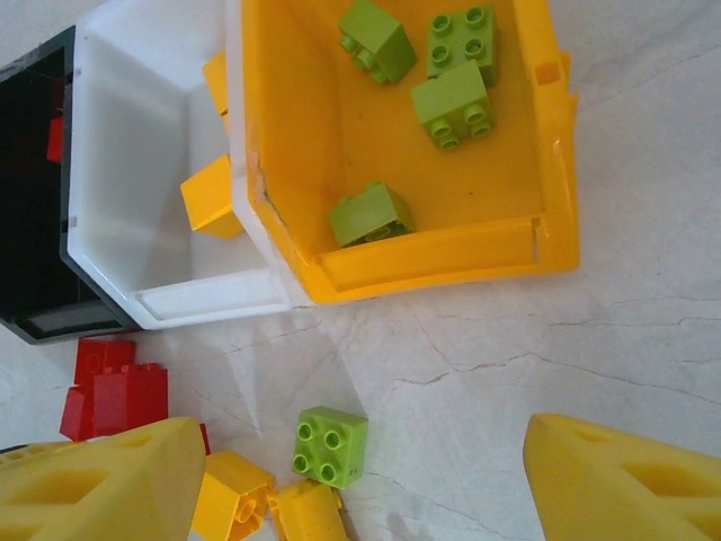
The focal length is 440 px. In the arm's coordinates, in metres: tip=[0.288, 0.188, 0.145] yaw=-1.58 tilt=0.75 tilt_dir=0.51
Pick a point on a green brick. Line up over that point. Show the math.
Green brick: pixel (330, 445)
Where the gripper would land: (478, 389)
Offset right in the image ≈ -0.068 m
Offset up in the image ≈ -0.027 m
Image right, in the arm's axes = (cos(yaw), sin(yaw)) = (cos(-1.58), sin(-1.58)) = (-0.009, -1.000)
Image up, in the arm's axes = (-sin(yaw), cos(yaw)) = (1.000, -0.009)
Move = offset right * image right + offset up * image up = -0.068 * (-0.009, -1.000) + (-0.027) * (1.000, -0.009) = (-0.026, 0.068) m
Goal = tip + move = (0.288, 0.188) + (-0.026, 0.068) = (0.262, 0.256) m
Length of the move = sqrt((-0.026)^2 + 0.068^2) = 0.073 m
Already lined up (within 0.02 m)? 0.073 >= 0.02, so no
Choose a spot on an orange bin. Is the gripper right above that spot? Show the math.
Orange bin: pixel (282, 135)
Where the gripper would land: (478, 389)
Offset right in the image ≈ -0.067 m
Offset up in the image ≈ 0.114 m
Image right, in the arm's axes = (cos(yaw), sin(yaw)) = (cos(-1.58), sin(-1.58)) = (-0.009, -1.000)
Image up, in the arm's axes = (-sin(yaw), cos(yaw)) = (1.000, -0.009)
Move = offset right * image right + offset up * image up = -0.067 * (-0.009, -1.000) + 0.114 * (1.000, -0.009) = (0.115, 0.066) m
Goal = tip + move = (0.288, 0.188) + (0.115, 0.066) = (0.403, 0.254) m
Length of the move = sqrt(0.115^2 + 0.066^2) = 0.133 m
Lined up (within 0.02 m)? 0.133 >= 0.02, so no
